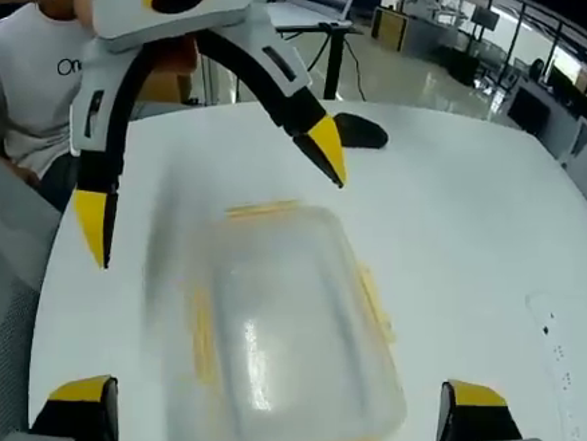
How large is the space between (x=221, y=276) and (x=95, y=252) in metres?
0.13

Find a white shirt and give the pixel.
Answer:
(26, 78)

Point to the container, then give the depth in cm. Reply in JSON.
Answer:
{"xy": [294, 341], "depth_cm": 22.1}

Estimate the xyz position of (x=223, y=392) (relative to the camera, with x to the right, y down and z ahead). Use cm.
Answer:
(-5.4, 13.4, 18.6)

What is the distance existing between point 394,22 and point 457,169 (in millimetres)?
4525

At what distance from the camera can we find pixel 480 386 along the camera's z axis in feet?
0.26

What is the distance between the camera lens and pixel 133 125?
1.417 ft

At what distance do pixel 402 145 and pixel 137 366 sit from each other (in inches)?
18.62

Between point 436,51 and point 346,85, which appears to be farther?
point 436,51

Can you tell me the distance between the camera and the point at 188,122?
43.3 centimetres

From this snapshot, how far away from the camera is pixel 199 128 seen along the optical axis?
42.1cm

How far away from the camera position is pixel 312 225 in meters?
0.30

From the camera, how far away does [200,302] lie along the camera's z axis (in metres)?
0.23

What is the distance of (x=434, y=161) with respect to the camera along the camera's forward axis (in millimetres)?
420

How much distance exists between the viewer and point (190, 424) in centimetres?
16.5

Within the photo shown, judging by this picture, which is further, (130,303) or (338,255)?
(338,255)

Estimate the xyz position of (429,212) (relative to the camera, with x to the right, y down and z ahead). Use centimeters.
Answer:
(17.7, -1.3, 33.8)

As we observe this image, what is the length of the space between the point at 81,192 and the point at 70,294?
6.80 inches
